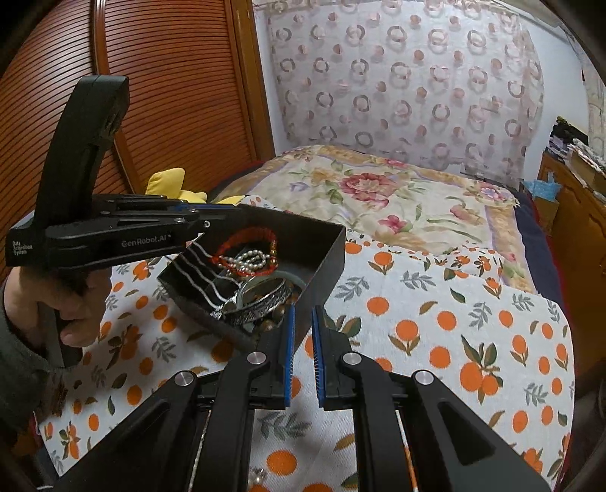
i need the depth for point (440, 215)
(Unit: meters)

That's 0.769 meters.

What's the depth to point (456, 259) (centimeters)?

Somewhere near 48.8 centimeters.

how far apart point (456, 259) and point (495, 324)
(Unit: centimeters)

38.5 centimeters or so.

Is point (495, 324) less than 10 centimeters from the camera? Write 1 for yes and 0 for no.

0

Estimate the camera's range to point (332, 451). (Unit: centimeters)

Estimated at 11.8 centimeters.

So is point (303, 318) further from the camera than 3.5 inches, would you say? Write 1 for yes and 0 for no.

1

